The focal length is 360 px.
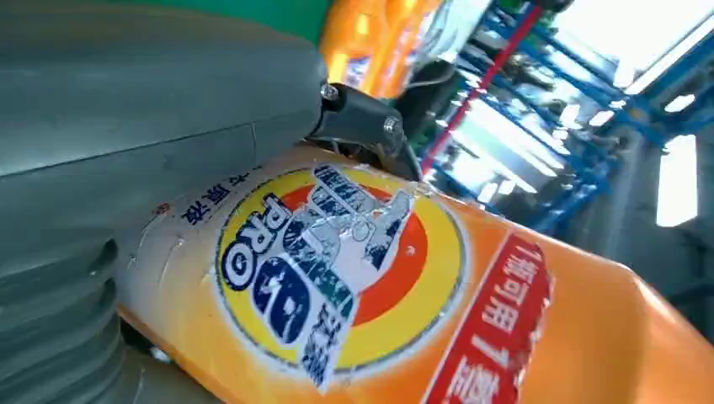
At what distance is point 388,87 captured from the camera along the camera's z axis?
0.620 m
